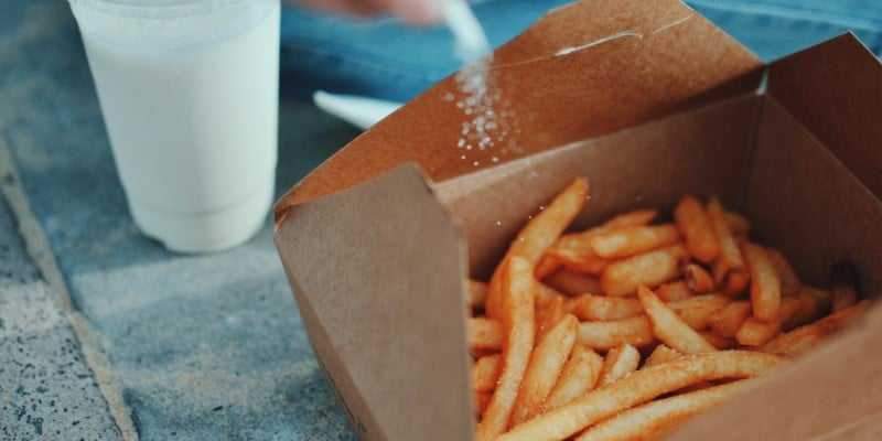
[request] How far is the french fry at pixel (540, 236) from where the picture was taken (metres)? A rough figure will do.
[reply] 0.61m.
